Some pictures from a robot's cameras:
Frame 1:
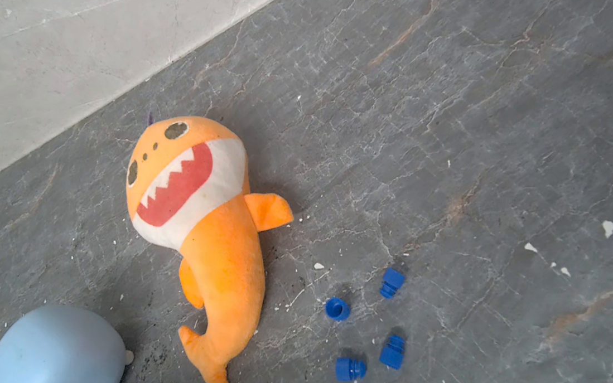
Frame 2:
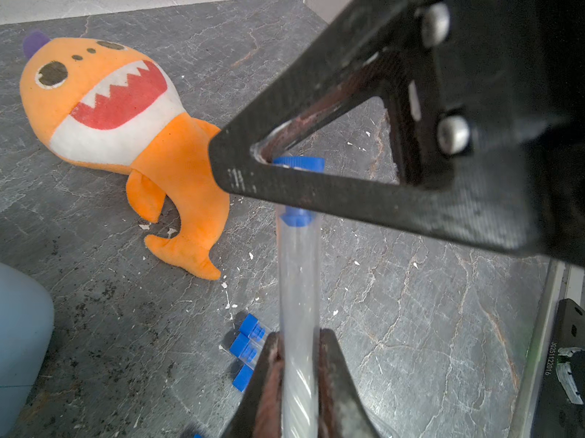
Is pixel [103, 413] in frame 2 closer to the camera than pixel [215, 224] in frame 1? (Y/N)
Y
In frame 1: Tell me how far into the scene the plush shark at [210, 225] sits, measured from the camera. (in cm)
30.1 cm
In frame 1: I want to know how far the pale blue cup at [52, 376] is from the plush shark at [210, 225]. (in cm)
16.9 cm
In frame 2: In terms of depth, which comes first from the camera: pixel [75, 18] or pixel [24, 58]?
pixel [24, 58]
